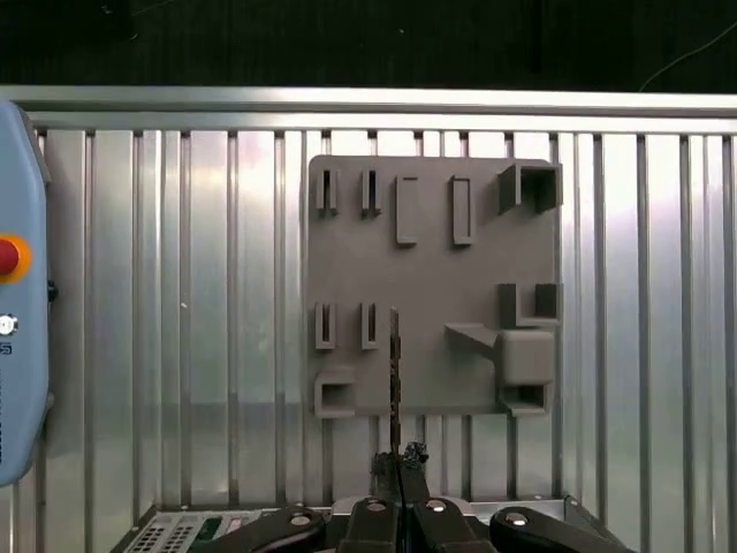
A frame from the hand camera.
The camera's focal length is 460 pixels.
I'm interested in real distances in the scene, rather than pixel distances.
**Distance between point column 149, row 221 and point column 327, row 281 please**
158 mm.

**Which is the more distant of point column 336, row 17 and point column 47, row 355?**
Point column 336, row 17.

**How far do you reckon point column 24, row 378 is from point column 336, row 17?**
1171 mm.

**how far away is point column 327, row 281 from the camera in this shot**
381 mm.

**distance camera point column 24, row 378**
336 mm.

